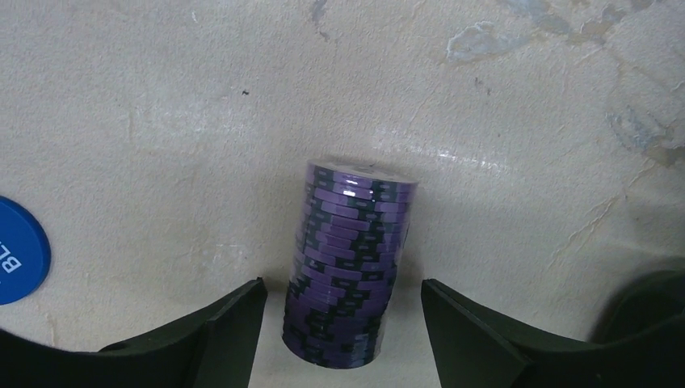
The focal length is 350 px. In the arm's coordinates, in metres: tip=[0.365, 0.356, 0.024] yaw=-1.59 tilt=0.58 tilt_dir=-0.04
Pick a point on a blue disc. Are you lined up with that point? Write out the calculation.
Blue disc: pixel (24, 244)
Where the gripper would land: (343, 284)
Gap right in the picture ≈ -0.132 m
Gap up in the picture ≈ 0.017 m
Picture right, in the arm's axes = (cos(yaw), sin(yaw)) = (cos(-1.59), sin(-1.59)) = (-0.019, -1.000)
Picture up, in the arm's axes = (-sin(yaw), cos(yaw)) = (1.000, -0.019)
Move = gap right × picture right + gap up × picture up = -0.132 × (-0.019, -1.000) + 0.017 × (1.000, -0.019) = (0.020, 0.132) m
Target = tip + move = (0.365, 0.356) + (0.020, 0.132) = (0.385, 0.488) m
Distance to move = √(0.020² + 0.132²) = 0.134 m
Lined up (within 0.02 m)? 0.134 ≥ 0.02, so no
